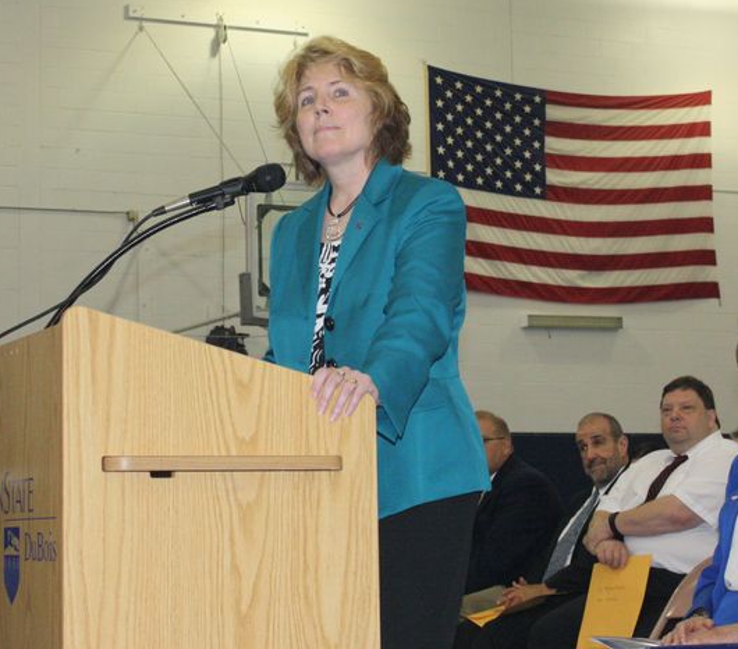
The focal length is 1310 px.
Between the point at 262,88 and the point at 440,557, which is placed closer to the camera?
the point at 440,557

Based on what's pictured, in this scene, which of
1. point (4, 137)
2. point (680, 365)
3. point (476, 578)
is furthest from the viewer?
point (680, 365)

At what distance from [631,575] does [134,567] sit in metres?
3.53

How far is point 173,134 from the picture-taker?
941 centimetres

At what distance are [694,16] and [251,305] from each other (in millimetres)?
5175

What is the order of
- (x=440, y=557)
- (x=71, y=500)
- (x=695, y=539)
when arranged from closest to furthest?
1. (x=71, y=500)
2. (x=440, y=557)
3. (x=695, y=539)

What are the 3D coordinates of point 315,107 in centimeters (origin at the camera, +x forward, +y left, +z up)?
(245, 10, 40)

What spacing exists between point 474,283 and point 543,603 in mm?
4500

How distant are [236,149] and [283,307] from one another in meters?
7.25

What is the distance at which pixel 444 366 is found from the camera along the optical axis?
228 cm

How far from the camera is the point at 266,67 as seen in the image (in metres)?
9.79

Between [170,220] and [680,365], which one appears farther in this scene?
[680,365]

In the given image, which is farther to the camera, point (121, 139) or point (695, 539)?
point (121, 139)

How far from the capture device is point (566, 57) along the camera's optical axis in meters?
10.7

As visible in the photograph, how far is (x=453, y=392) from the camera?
2.27 meters

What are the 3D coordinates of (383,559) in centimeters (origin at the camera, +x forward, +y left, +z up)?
(215, -2, -38)

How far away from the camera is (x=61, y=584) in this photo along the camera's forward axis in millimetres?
1740

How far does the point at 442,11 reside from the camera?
10.3 metres

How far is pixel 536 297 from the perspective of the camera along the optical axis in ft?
33.7

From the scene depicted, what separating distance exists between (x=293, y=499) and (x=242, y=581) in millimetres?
142

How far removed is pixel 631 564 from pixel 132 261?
5.29m

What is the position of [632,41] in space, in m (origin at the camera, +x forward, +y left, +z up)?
(10.90, -2.19, 2.35)

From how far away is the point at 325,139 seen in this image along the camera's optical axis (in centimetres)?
243
